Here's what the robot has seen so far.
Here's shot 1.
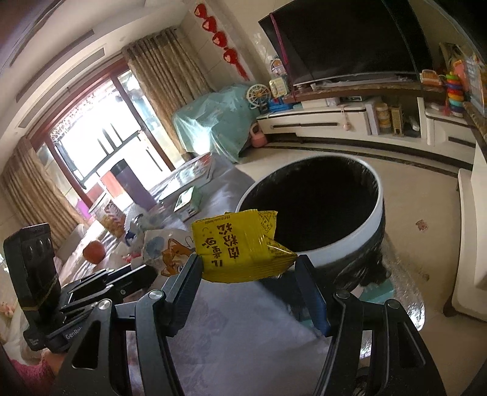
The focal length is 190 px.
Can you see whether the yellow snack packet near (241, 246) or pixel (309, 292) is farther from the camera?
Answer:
The yellow snack packet near (241, 246).
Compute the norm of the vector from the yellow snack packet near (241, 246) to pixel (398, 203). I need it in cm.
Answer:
~86.6 centimetres.
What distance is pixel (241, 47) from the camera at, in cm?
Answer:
~140.7 centimetres.
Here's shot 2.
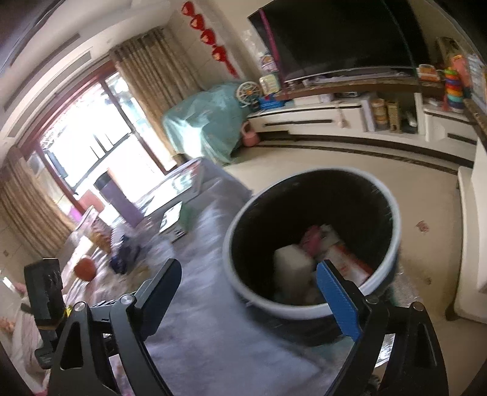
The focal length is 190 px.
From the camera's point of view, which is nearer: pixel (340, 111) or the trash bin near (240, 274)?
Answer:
The trash bin near (240, 274).
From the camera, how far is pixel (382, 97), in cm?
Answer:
~77.9 centimetres.
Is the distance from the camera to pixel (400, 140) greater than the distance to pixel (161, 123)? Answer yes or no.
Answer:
No.
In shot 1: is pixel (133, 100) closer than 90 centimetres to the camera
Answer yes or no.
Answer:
No.
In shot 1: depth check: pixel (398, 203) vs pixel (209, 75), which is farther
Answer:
Pixel (209, 75).
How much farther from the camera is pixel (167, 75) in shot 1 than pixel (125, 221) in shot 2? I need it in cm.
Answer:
133.4 centimetres.
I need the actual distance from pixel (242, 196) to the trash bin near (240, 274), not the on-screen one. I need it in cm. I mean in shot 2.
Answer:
~26.0 centimetres.
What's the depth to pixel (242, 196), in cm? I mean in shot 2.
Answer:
~43.1 centimetres.
